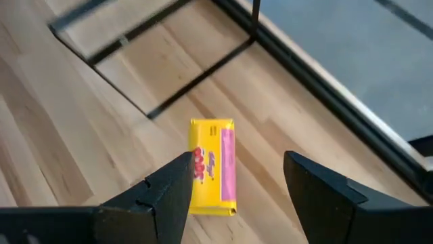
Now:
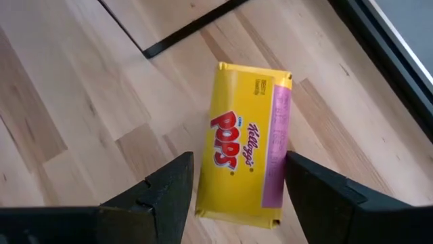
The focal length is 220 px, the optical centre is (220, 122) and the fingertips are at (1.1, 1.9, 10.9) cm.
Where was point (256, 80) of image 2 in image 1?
[210, 127]
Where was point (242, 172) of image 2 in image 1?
[207, 181]
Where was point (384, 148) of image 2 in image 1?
[338, 160]
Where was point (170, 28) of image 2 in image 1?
[164, 95]
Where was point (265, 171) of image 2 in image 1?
[221, 178]
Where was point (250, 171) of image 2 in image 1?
[212, 180]
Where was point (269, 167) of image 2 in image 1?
[224, 175]
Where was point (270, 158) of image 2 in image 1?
[223, 170]
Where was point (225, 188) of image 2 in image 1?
[198, 191]
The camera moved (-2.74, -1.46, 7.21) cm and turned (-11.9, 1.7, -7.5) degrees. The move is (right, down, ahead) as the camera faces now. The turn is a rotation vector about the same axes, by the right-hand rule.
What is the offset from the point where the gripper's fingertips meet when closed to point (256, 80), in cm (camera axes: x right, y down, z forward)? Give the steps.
In image 1: (210, 127)
Lens distortion: small
Corrected for the turn = (210, 127) rotated by (11.9, -1.7, 7.5) degrees = (206, 79)
Shift in x = 206 − 256 = -50 px
Pixels from centre = 206 − 220 = -14 px
Depth = (focal length × move right − pixels from centre × move ahead) ÷ shift = (220 × (-2.74) − (-14) × 7.21) ÷ (-50) = (-602.8 − (-100.94)) ÷ (-50) = -501.86 ÷ (-50) = 10.0 cm
Right of the camera = (x − centre x) × depth ÷ focal length = (256 − 220) × 10.0 ÷ 220 = 1.6 cm
Down from the camera = (y − centre y) × depth ÷ focal length = (80 − 122) × 10.0 ÷ 220 = -1.9 cm
Offset = (right, down, depth) − fingertips = (1.6, -1.9, 10.0) − (1.1, 1.9, 10.9) = (0.5, -3.8, -0.9) cm
If I closed now, would that point be between the fingertips? no
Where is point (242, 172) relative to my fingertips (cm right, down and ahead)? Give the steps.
In image 1: (207, 181)
Lens distortion: small
Corrected for the turn = (207, 181) rotated by (11.9, -1.7, 7.5) degrees = (197, 132)
Shift in x = 197 − 242 = -45 px
Pixels from centre = 197 − 220 = -23 px
Depth = (focal length × move right − pixels from centre × move ahead) ÷ shift = (220 × (-2.74) − (-23) × 7.21) ÷ (-45) = (-602.8 − (-165.83)) ÷ (-45) = -436.97 ÷ (-45) = 9.7 cm
Right of the camera = (x − centre x) × depth ÷ focal length = (242 − 220) × 9.7 ÷ 220 = 1.0 cm
Down from the camera = (y − centre y) × depth ÷ focal length = (172 − 122) × 9.7 ÷ 220 = 2.2 cm
Offset = (right, down, depth) − fingertips = (1.0, 2.2, 9.7) − (1.1, 1.9, 10.9) = (-0.1, 0.3, -1.2) cm
If I closed now, would that point be between the fingertips? yes
